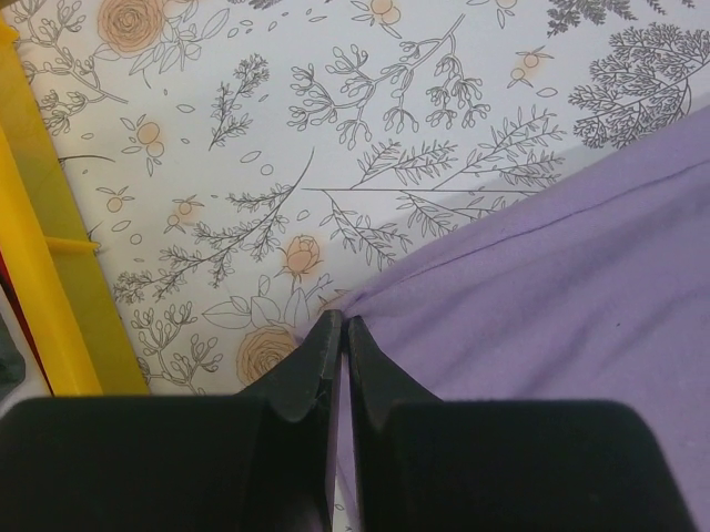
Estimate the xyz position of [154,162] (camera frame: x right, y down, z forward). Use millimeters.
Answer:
(-102, -57, 230)

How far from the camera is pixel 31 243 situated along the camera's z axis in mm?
171

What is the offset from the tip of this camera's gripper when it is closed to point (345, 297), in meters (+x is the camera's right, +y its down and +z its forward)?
(0.001, -0.005, 0.061)

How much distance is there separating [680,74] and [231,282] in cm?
23.8

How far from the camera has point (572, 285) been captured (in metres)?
0.198

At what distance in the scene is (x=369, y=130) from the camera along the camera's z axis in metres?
0.218

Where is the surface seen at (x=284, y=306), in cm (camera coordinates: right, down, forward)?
(-3.1, 1.8, 21.9)

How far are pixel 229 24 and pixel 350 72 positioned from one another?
0.234 ft

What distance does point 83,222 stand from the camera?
23.3 cm

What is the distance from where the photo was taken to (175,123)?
0.230 m

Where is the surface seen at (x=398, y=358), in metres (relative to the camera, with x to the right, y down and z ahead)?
(0.025, 0.041, 0.203)

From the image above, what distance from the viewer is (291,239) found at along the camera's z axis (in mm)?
220

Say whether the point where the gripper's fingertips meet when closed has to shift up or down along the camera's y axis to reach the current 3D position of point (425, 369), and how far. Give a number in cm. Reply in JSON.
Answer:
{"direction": "down", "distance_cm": 2.8}

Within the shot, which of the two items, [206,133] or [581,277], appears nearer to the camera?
[581,277]

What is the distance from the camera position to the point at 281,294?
21.9cm

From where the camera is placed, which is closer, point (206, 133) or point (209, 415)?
point (209, 415)

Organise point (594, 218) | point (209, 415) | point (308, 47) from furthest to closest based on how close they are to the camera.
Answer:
point (308, 47) > point (594, 218) > point (209, 415)

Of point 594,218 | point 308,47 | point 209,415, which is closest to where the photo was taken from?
point 209,415

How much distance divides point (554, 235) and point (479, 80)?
0.084 meters

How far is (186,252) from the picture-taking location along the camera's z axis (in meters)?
0.226

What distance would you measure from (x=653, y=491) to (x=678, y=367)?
0.699ft

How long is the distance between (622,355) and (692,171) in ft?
0.292

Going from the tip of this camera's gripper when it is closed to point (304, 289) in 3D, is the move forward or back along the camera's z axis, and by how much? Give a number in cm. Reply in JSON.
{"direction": "forward", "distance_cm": 6.9}

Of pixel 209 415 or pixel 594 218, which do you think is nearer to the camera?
pixel 209 415

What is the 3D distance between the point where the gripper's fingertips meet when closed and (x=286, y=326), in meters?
0.075

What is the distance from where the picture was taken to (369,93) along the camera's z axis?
0.218m

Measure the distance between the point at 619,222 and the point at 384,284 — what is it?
111mm
